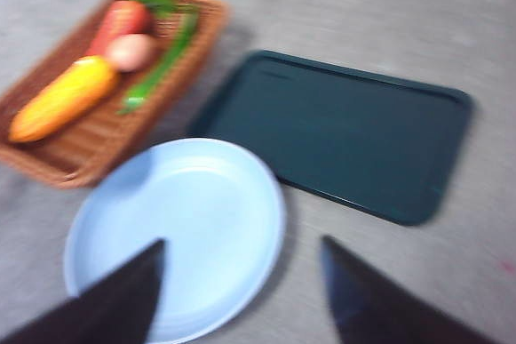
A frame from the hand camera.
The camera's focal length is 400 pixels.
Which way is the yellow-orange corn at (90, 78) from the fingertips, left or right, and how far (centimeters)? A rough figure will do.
Estimate: 18cm left.
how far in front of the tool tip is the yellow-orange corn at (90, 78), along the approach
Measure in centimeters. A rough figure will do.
Around 37cm forward.
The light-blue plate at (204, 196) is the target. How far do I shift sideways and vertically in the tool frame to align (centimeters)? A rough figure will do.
You'd move 4cm left and 11cm down.
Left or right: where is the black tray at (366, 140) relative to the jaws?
It's right for the black tray at (366, 140).
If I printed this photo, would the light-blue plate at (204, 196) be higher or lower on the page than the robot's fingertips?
The light-blue plate at (204, 196) is higher in the photo.
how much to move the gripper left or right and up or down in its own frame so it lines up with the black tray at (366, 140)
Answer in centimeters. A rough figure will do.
The gripper should go 12cm right and 6cm down.
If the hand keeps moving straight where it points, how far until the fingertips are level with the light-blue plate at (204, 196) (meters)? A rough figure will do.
Looks like 0.25m.
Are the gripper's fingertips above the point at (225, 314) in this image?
Yes.
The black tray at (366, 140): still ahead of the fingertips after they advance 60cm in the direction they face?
No
